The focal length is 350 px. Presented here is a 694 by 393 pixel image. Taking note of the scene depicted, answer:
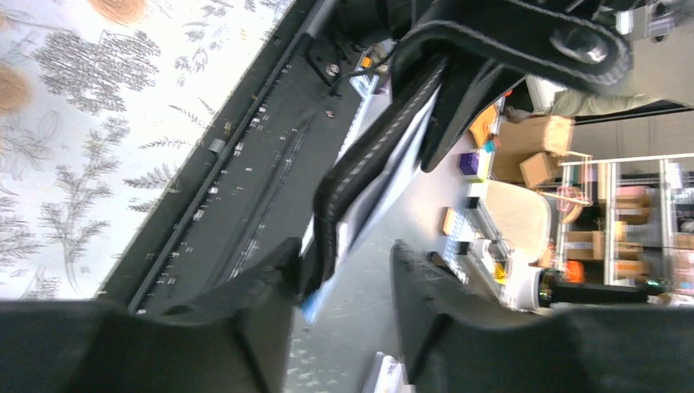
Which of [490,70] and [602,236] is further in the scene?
[602,236]

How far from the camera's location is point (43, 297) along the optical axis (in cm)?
22.6

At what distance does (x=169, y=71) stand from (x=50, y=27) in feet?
0.254

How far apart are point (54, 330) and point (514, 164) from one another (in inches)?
139.90

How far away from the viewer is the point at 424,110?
0.104 meters

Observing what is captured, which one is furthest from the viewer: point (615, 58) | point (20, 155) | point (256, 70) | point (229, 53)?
point (256, 70)

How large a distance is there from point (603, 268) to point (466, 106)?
4.285 m

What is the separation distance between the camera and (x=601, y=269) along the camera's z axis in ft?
11.517

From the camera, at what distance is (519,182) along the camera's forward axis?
3212mm

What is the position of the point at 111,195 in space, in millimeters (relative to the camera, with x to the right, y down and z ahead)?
(-175, -4, 257)

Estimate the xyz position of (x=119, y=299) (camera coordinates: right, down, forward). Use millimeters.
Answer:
(-172, 74, 262)

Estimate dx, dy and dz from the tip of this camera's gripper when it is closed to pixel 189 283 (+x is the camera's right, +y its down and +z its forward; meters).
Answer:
(-0.134, 0.052, 0.150)

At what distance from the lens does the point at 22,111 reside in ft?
0.724

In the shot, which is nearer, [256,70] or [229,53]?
[229,53]

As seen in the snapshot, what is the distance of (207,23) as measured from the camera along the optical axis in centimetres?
31.8

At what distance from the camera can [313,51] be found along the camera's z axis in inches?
16.13

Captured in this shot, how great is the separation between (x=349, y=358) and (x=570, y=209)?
13.159ft

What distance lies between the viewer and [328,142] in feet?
1.418

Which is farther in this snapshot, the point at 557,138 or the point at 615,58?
the point at 557,138

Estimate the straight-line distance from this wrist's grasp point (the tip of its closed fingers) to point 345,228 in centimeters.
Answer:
6.3

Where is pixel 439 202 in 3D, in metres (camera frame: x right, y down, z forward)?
(0.172, 0.004, 0.664)

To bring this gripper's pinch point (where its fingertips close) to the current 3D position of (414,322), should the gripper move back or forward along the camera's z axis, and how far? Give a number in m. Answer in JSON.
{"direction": "back", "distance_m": 0.051}

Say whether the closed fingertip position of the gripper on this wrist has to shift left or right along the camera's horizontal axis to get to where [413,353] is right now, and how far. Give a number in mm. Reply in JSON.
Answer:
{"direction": "right", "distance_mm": 21}

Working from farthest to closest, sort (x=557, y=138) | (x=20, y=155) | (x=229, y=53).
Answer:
(x=557, y=138) → (x=229, y=53) → (x=20, y=155)

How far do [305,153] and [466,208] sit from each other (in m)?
0.476

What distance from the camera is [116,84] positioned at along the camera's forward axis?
26.1 cm
